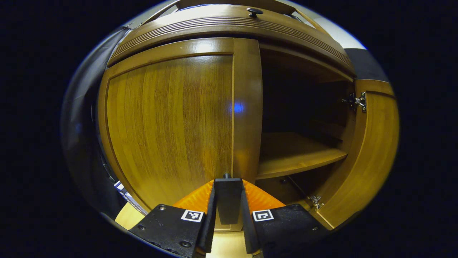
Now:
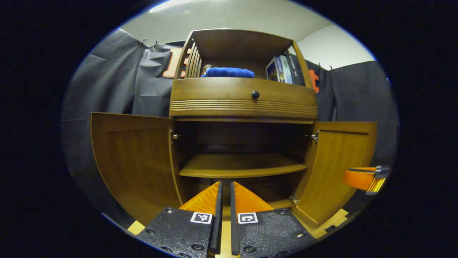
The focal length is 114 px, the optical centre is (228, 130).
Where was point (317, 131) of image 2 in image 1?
[362, 92]
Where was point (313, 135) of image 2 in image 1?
[357, 99]
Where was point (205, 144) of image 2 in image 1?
hidden
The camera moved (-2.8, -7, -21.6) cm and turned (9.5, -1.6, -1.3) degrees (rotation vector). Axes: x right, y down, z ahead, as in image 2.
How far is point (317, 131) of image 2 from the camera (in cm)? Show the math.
Same point in image 1: (362, 92)
Lens distortion: too large to triangulate
Depth by eye ≈ 30.4 cm
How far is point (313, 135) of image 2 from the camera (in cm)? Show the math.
Same point in image 1: (357, 99)
Lens distortion: too large to triangulate
Depth by eye ≈ 32.0 cm
